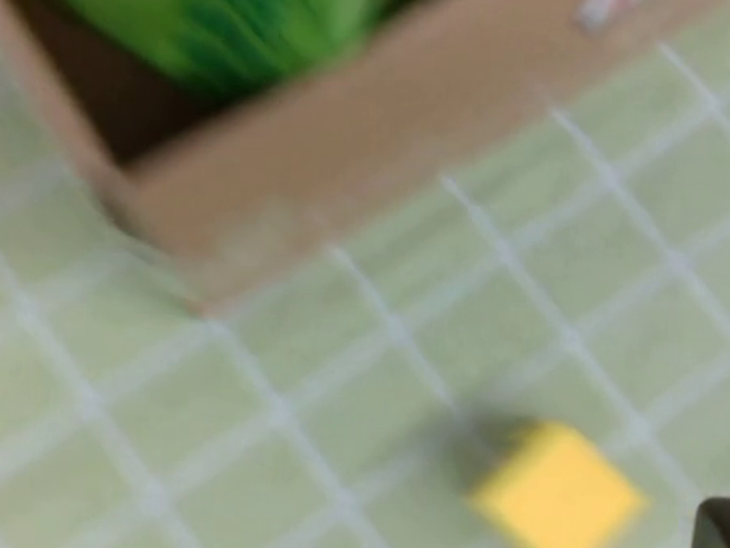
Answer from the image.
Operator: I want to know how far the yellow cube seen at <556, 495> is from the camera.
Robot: Maybe 29.5 centimetres.
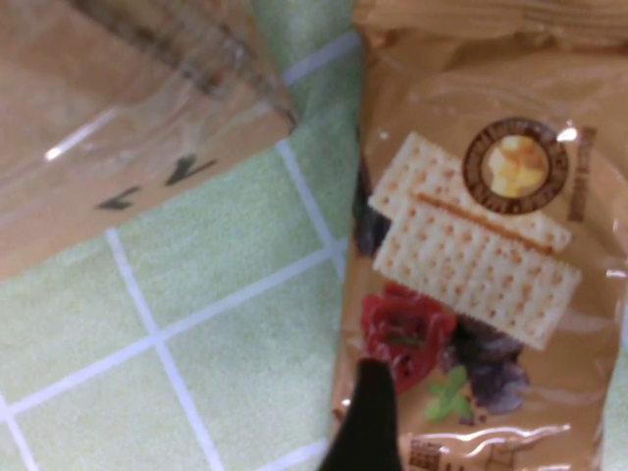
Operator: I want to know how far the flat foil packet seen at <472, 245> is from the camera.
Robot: Maybe 13.0 centimetres.
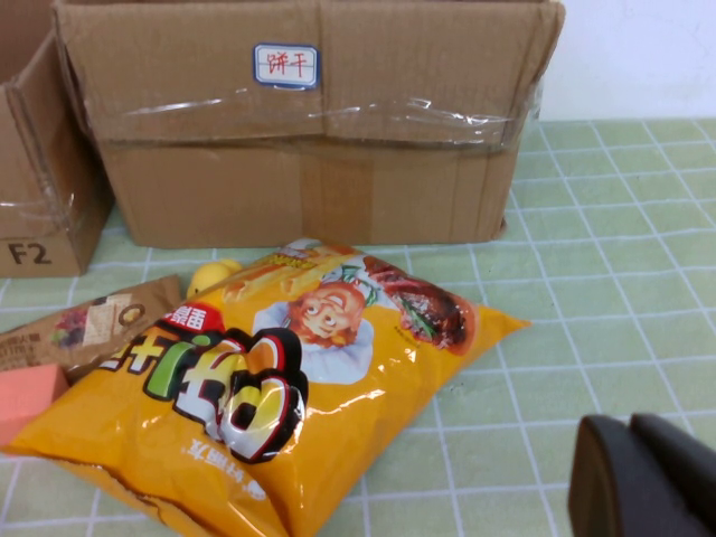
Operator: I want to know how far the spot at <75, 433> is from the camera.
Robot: Maybe 33.2 centimetres.
